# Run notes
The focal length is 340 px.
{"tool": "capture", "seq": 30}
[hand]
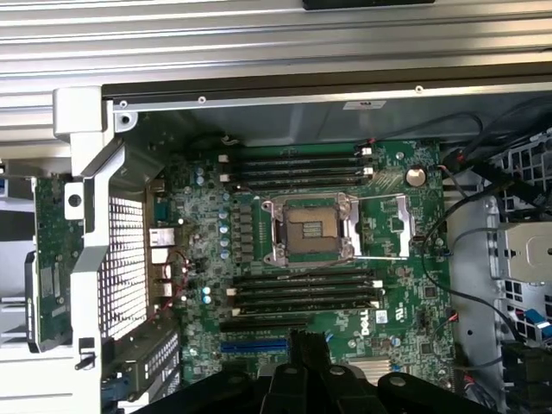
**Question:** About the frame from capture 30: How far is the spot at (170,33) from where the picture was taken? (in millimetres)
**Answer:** 393

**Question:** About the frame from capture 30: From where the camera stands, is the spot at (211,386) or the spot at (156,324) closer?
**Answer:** spot at (211,386)

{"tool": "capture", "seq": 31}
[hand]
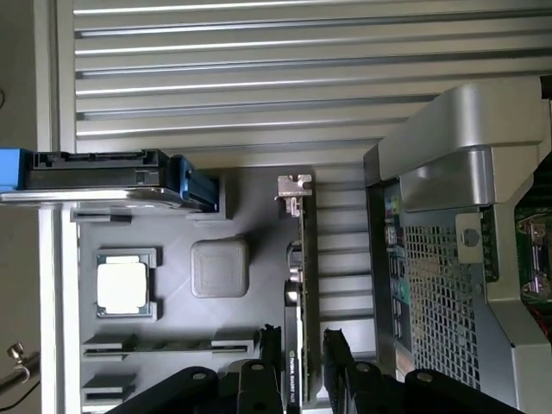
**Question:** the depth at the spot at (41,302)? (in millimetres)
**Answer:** 312

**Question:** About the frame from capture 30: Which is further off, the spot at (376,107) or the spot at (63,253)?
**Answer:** spot at (63,253)

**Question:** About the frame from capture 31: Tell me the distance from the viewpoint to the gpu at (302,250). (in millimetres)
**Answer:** 233

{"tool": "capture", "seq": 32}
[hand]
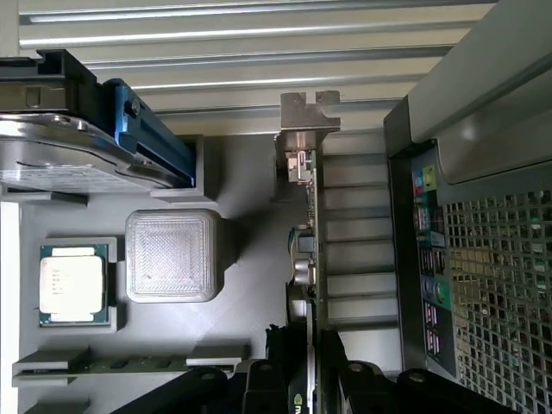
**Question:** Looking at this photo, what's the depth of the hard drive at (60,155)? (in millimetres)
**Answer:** 123

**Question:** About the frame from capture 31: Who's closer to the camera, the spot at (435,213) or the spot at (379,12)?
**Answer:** spot at (435,213)

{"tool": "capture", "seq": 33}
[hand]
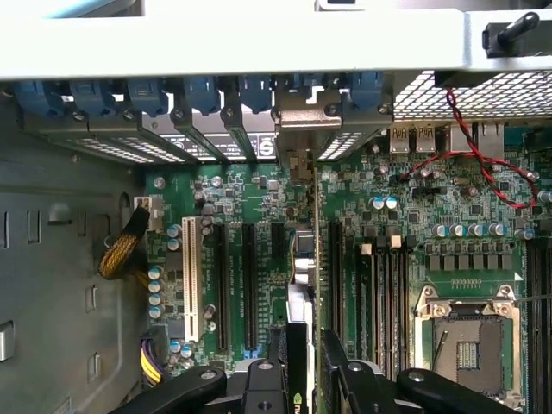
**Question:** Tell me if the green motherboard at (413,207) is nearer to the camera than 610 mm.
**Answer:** yep

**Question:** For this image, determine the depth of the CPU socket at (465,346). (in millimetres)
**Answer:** 244

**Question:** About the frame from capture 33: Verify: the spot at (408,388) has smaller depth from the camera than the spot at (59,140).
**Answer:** yep

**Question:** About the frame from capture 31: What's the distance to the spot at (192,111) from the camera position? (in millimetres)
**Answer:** 325

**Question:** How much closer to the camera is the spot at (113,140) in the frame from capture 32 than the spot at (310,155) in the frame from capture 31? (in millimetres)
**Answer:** 206

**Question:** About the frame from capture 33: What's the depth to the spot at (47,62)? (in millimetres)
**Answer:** 93

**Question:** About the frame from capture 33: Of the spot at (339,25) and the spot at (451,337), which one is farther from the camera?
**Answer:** spot at (451,337)

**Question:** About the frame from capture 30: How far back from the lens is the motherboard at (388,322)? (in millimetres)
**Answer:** 352

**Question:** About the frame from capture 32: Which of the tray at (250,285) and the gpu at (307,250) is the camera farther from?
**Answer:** tray

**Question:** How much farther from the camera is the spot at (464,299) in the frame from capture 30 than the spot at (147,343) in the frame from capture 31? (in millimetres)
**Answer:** 61

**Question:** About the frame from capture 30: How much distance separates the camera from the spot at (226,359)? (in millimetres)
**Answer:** 352

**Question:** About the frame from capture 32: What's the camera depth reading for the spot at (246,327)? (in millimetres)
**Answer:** 240

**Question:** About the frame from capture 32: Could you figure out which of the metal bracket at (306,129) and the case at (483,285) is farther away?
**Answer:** case

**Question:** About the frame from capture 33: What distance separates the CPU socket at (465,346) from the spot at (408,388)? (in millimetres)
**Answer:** 184

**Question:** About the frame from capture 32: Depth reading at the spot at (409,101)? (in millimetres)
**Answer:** 198

